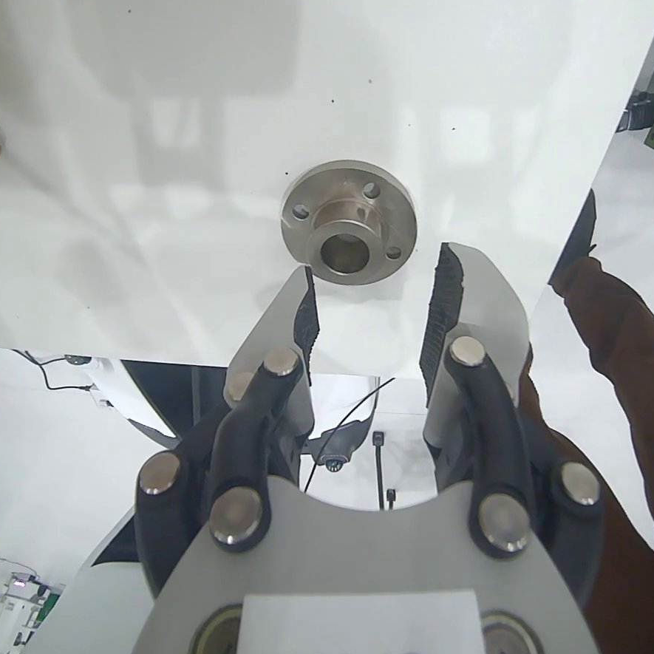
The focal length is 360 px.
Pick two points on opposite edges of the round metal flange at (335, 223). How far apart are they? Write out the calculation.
Real size ~ 5.5 cm
Edges: (280, 223), (417, 223)
Size in the image = 417 - 280 = 137 px
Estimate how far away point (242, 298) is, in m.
0.180
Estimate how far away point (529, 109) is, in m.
0.123
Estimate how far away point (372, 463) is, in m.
1.416
